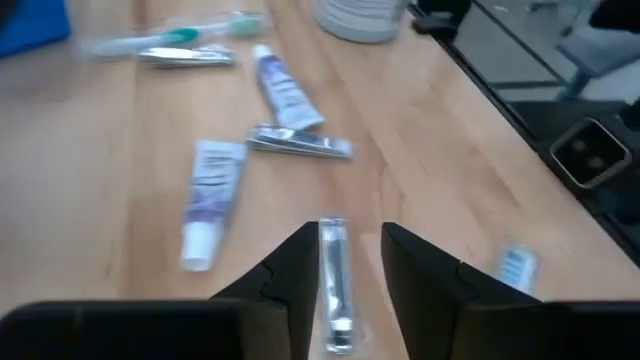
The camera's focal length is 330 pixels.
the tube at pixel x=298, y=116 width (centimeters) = 3
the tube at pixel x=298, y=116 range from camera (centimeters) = 27
